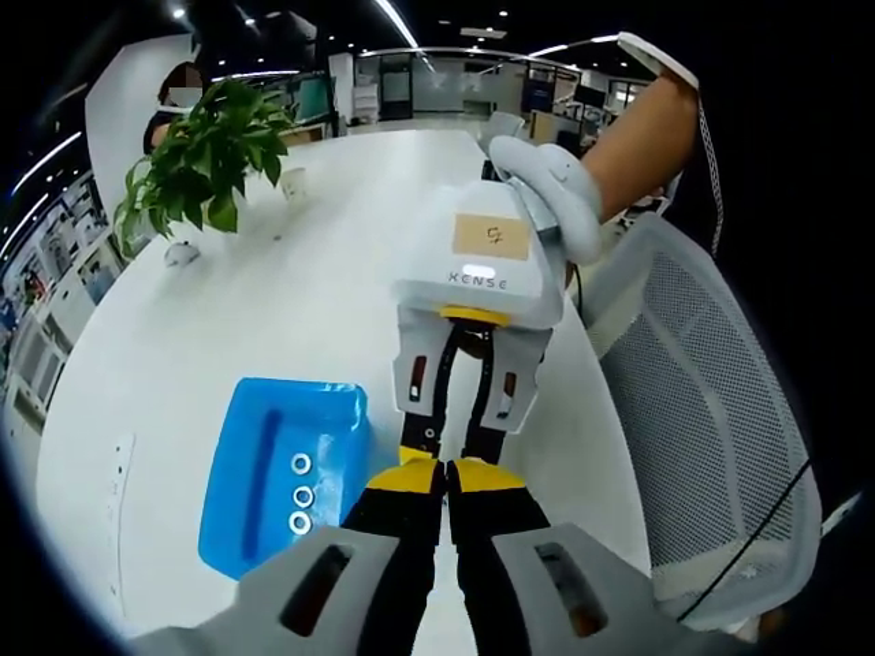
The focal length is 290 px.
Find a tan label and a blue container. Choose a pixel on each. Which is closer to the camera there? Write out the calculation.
Tan label: at (481, 235), depth ≈ 9.3 cm
Blue container: at (278, 420), depth ≈ 23.4 cm
Comparison: 9.3 < 23.4
Answer: tan label
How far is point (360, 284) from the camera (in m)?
0.369
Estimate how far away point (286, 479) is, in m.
0.197
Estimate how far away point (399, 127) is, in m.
4.010
